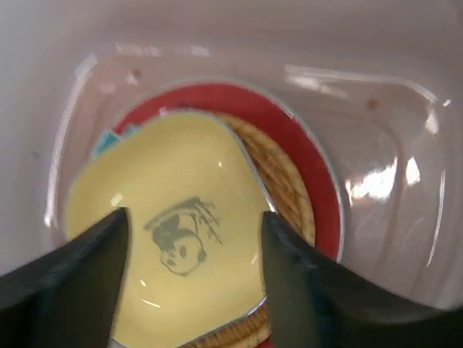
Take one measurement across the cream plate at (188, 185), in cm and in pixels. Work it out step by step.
True size ~ 14.4 cm
Edges: (130, 136), (218, 327)
Size in the image = sqrt((218 - 130)**2 + (327 - 136)**2) = 210 px
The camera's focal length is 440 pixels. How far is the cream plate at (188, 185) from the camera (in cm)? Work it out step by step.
Depth = focal length * true size / size in the image = 440 * 14.4 / 210 = 30.2 cm
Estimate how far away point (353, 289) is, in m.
0.082
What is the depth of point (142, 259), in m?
0.310
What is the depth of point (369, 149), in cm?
32.5
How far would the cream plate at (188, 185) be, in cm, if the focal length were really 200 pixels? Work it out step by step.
Depth = focal length * true size / size in the image = 200 * 14.4 / 210 = 13.7 cm
